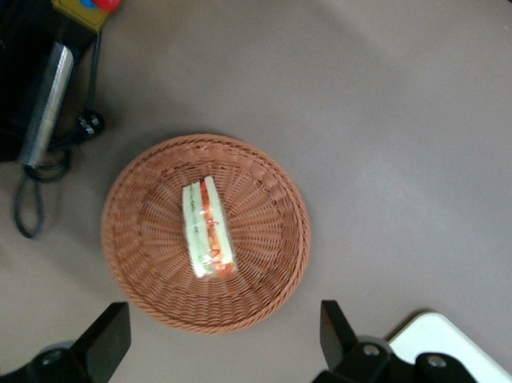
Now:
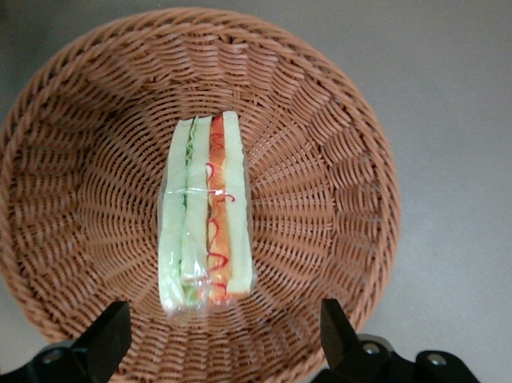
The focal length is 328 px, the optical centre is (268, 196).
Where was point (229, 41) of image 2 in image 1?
[197, 147]
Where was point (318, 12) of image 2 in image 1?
[241, 110]
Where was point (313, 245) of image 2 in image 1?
[272, 233]
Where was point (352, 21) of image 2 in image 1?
[260, 109]
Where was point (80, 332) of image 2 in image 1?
[162, 308]
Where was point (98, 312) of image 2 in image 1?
[167, 297]
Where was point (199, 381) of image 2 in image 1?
[229, 319]
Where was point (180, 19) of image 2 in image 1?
[172, 144]
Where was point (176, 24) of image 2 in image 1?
[171, 147]
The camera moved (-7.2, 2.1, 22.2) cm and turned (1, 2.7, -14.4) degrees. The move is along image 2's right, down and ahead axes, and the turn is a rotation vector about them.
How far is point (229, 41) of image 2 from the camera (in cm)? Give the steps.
Match in image 1: (197, 147)
Lens distortion: small
With the camera's turn undone = (197, 147) rotated by (-1, -2.7, 14.4) degrees = (195, 134)
Shift in y = 134 − 41 = 93 px
Pixels from centre = 134 − 196 = -62 px
Depth = (focal length × move down − pixels from centre × move ahead) / shift = (328 × 2.1 − (-62) × 22.2) / 93 = (688.8 − (-1376.4)) / 93 = 2065.2 / 93 = 22.2 cm
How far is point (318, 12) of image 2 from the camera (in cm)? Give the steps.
Match in image 1: (241, 110)
Lens distortion: small
With the camera's turn undone = (241, 110) rotated by (-1, -2.7, 14.4) degrees = (247, 110)
Shift in y = 110 − 12 = 98 px
Pixels from centre = 110 − 196 = -86 px
Depth = (focal length × move down − pixels from centre × move ahead) / shift = (328 × 2.1 − (-86) × 22.2) / 98 = (688.8 − (-1909.2)) / 98 = 2598 / 98 = 26.5 cm
